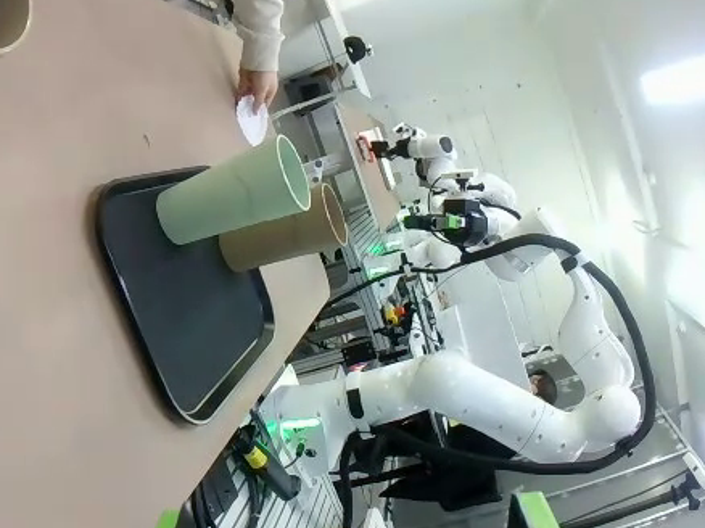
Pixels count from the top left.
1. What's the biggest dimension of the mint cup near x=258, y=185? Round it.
My estimate is 17 centimetres.
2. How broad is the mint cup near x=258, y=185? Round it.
It's about 7 centimetres across.
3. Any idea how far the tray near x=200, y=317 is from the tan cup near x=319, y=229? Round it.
roughly 18 centimetres
